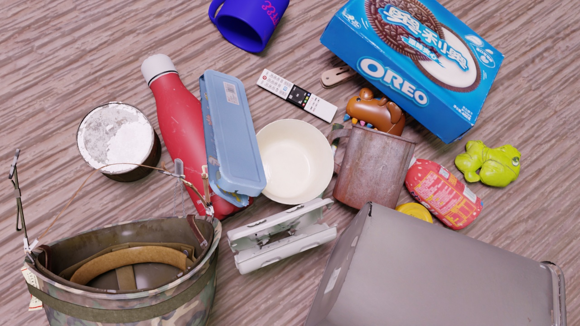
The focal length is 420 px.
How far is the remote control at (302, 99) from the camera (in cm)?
62.1
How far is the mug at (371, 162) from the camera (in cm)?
56.8
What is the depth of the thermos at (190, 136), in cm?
55.1
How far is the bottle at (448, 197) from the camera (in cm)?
60.3
